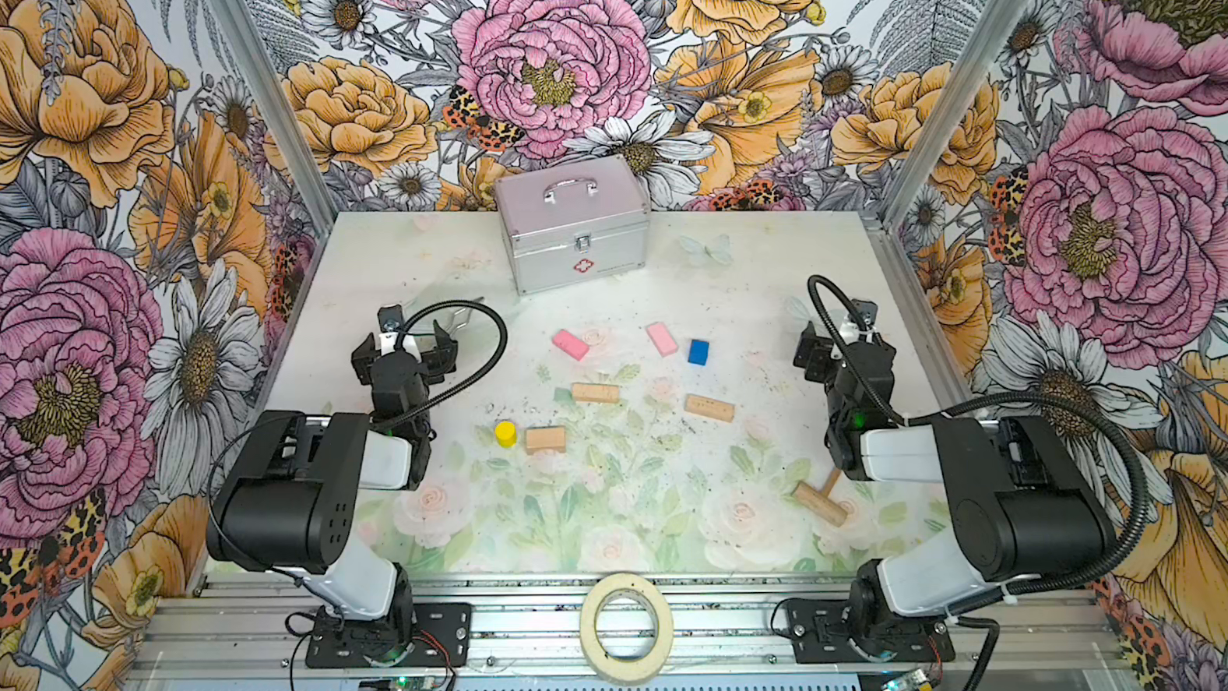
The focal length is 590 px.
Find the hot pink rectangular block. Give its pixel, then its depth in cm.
(566, 342), 103.1 cm
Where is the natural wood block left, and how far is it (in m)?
(582, 391), 0.967 m
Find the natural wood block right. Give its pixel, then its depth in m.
(722, 410), 0.947 m
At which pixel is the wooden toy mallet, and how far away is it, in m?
(818, 502), 0.843 m
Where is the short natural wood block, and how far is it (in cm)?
(550, 438), 90.2 cm
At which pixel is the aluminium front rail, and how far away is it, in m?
(535, 646), 0.748 m
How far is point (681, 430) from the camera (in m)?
0.936
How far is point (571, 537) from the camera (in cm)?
83.3
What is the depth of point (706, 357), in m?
0.998
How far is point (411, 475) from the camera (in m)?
0.703
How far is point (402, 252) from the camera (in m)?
1.161
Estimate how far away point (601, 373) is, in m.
1.000
